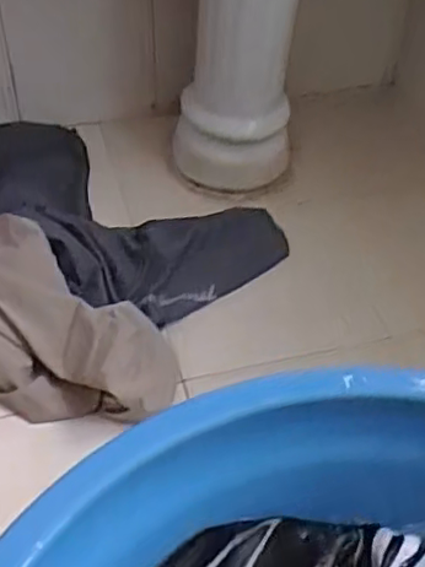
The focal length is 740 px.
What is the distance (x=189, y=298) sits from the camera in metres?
1.062

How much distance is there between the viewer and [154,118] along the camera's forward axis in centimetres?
137.2

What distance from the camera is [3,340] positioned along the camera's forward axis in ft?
3.074

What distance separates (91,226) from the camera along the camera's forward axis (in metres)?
1.127

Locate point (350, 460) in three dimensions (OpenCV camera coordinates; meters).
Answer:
(0.088, 0.113, 0.482)

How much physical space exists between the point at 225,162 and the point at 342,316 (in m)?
0.379

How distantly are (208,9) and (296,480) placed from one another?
807mm

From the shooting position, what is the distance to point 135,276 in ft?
3.620

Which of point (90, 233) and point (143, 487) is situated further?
point (90, 233)

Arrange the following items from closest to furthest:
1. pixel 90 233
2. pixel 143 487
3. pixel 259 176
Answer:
pixel 143 487
pixel 90 233
pixel 259 176

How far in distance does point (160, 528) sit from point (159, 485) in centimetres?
2.9

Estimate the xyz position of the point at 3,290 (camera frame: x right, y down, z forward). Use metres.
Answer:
(-0.270, 0.008, 0.958)

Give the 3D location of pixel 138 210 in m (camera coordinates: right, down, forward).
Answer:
(-0.134, -0.132, 1.330)

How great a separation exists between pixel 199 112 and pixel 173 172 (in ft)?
0.536

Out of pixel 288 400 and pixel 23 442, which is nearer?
pixel 288 400

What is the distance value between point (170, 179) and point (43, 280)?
421 mm

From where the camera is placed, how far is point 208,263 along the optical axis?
3.644 feet

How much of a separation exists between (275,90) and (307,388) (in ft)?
2.547

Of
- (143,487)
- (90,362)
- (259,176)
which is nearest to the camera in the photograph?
(143,487)

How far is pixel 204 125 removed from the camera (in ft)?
4.175

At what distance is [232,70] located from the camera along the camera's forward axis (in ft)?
3.783

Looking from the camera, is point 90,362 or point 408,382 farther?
point 90,362

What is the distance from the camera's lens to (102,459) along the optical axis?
16.30 inches
